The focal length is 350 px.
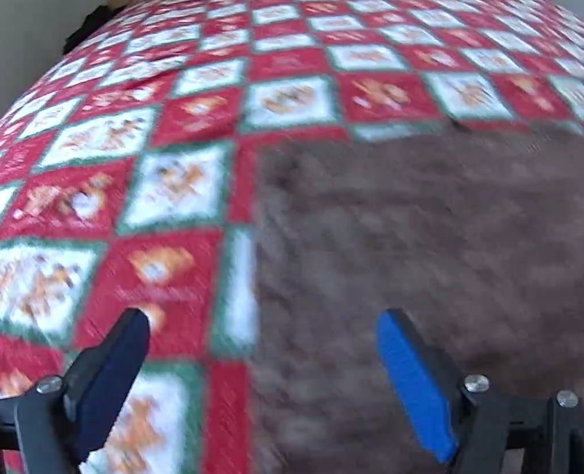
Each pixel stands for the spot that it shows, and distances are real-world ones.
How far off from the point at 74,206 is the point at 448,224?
298 mm

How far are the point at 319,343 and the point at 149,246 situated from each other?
5.38 inches

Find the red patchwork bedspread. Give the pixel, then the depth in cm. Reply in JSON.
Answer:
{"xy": [156, 184], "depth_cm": 27.1}

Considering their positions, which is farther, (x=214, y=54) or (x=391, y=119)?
(x=214, y=54)

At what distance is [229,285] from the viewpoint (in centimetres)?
20.4

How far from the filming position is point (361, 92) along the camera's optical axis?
1.038ft

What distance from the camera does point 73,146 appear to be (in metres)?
0.332

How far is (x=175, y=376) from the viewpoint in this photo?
17.0 cm

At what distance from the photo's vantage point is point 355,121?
0.941 ft

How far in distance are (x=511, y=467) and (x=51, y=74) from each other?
928 millimetres

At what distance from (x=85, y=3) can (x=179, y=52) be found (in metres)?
1.377

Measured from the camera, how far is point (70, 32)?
1301mm

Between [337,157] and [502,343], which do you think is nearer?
[502,343]

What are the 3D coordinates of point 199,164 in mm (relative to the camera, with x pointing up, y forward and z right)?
(60, 278, -76)

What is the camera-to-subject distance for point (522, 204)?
0.213m

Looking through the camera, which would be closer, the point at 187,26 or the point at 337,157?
the point at 337,157

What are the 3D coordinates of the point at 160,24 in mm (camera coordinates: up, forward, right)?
(471, 636, -284)

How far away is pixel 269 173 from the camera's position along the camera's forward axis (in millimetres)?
247
